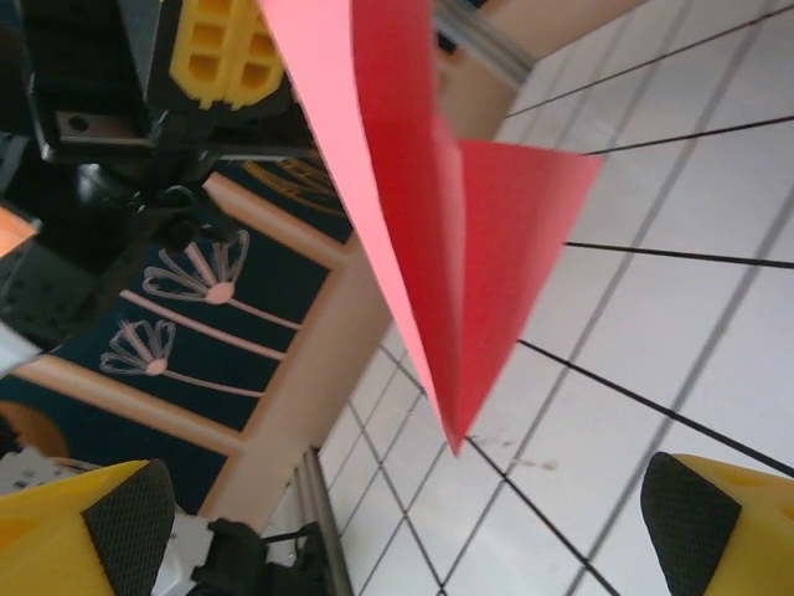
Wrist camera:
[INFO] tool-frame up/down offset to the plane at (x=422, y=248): up 4 centimetres
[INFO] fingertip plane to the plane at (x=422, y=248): 2 centimetres
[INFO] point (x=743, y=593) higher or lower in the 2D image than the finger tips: lower
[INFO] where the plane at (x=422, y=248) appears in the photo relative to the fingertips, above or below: above
